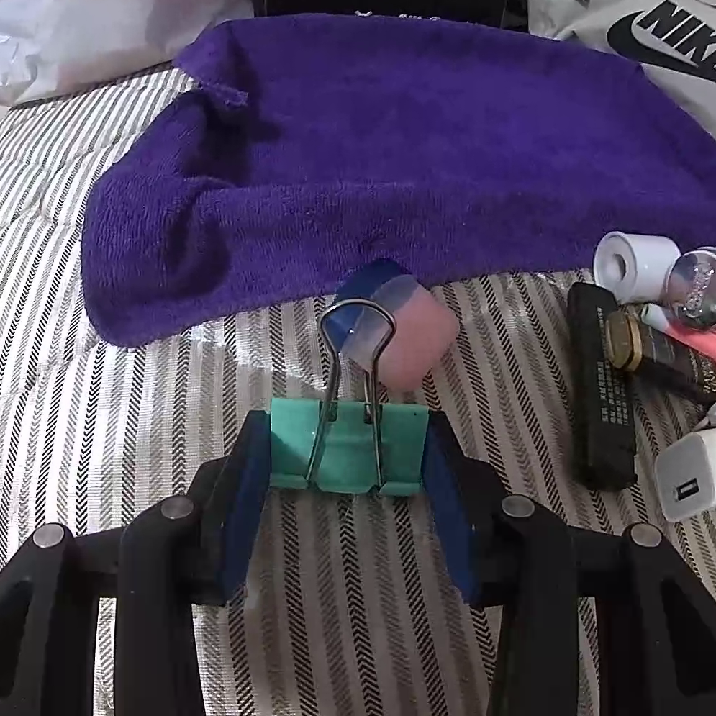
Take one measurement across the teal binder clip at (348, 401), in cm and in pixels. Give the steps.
True span ~ 5.5 cm
Edge pixels: (345, 493), (353, 298)
Span in pixels = sqrt((353 - 345)**2 + (493 - 298)**2) = 195 px
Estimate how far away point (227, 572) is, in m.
0.064
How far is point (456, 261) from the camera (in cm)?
15.4
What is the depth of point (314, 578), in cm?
10.2
